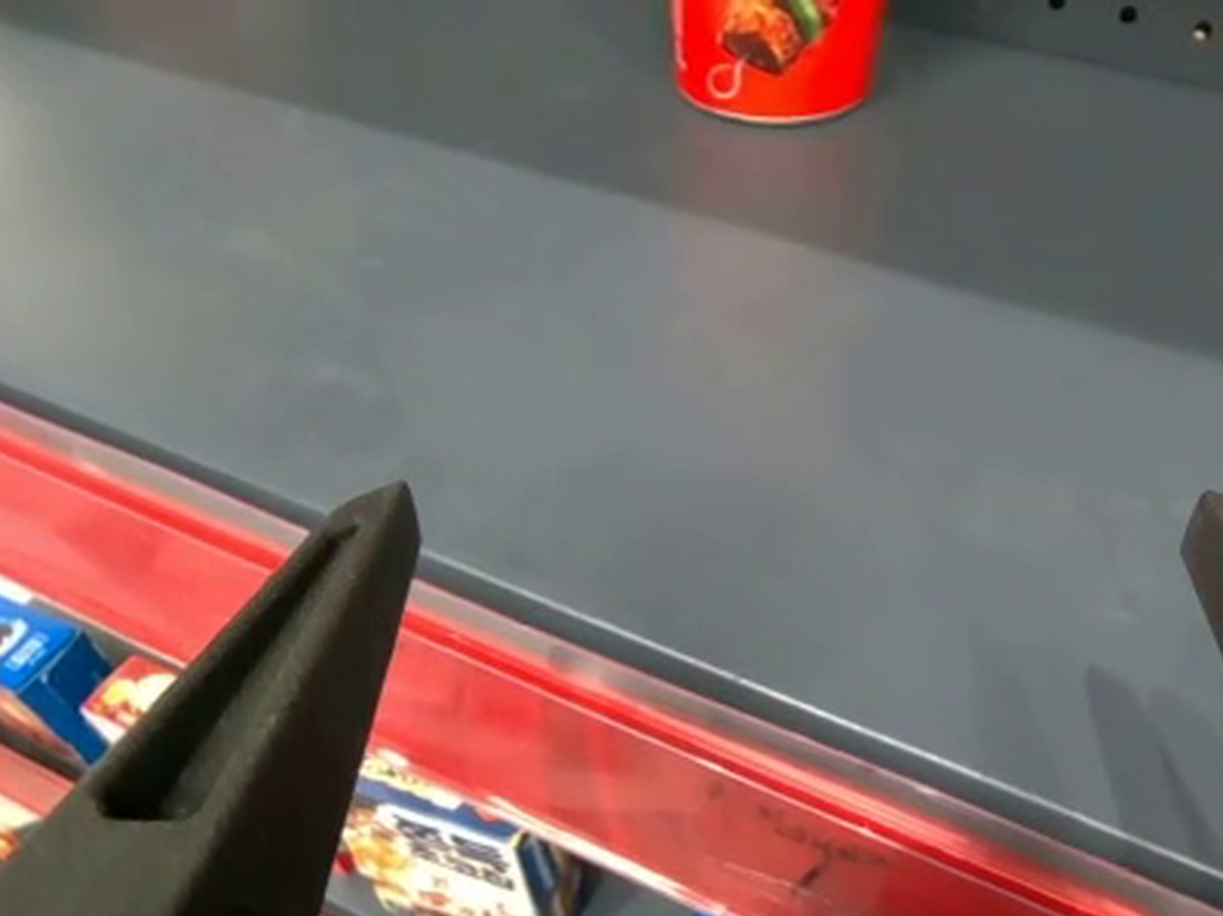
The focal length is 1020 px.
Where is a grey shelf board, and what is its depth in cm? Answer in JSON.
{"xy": [813, 387], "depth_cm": 23.4}
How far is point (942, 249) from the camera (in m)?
0.269
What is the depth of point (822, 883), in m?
0.184
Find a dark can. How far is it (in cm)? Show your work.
Pixel: (773, 56)
Opposite edges: (678, 61), (875, 61)
Size in the image = 875 - 678 = 197 px
True size ≈ 6.0 cm
Depth = focal length · true size / size in the image = 1020 · 6.0 / 197 = 31.1 cm
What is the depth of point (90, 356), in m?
0.226
